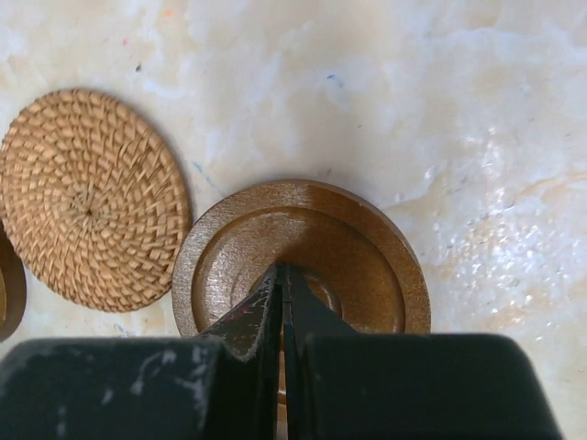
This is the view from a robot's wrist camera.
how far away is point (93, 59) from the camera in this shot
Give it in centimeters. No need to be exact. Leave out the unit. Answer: 15
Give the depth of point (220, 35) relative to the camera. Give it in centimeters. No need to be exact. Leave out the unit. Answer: 14
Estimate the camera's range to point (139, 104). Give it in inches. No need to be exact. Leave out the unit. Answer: 6
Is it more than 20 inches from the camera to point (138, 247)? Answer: nope
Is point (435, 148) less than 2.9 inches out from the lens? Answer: nope
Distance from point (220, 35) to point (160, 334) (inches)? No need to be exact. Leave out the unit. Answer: 5
